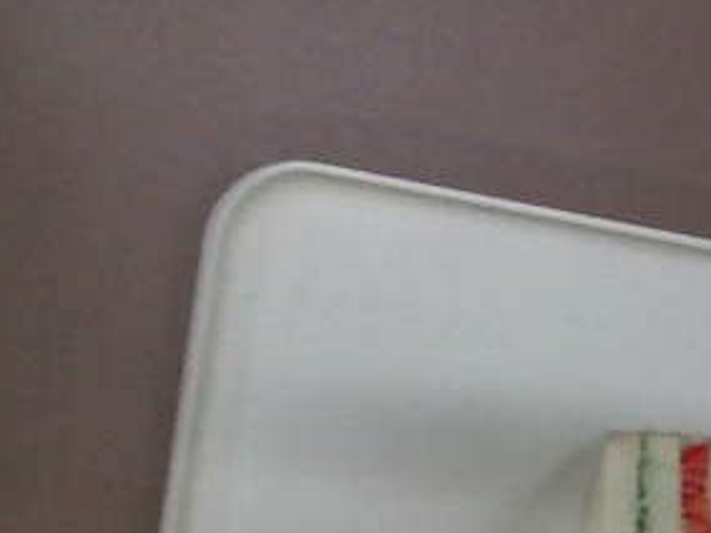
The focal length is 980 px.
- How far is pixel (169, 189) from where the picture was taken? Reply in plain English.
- 36.5 cm or so.
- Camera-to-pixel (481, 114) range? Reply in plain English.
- I'd estimate 34.9 cm.
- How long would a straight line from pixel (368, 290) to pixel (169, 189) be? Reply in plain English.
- approx 8.0 cm
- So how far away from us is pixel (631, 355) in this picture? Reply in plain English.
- It's about 34.4 cm away.
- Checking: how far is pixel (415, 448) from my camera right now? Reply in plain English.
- It's roughly 35.6 cm from the lens.
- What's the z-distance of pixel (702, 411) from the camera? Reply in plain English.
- The camera is 34.1 cm from pixel (702, 411).
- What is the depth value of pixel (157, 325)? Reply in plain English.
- The depth is 36.8 cm.
